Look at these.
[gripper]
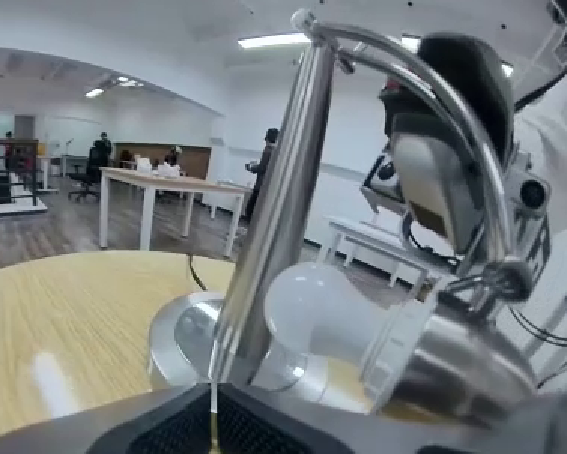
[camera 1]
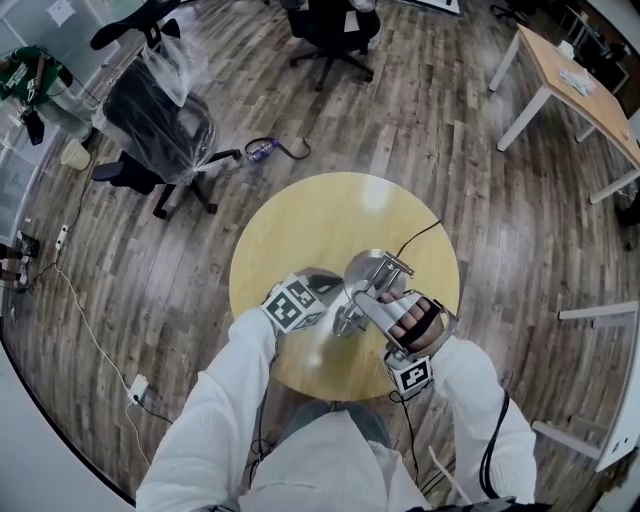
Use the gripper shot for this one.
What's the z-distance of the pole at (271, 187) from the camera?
Approximately 0.5 feet.
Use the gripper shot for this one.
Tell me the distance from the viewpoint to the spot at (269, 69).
Approximately 14.3 feet.
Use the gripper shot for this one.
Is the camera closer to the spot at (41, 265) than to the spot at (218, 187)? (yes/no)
Yes.
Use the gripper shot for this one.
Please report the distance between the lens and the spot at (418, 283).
Approximately 5.6 feet.
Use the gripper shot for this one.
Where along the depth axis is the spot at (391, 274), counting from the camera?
Approximately 12.4 feet.
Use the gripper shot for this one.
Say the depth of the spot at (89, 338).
Approximately 0.4 feet.
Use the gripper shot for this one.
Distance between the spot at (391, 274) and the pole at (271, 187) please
Approximately 13.6 feet.
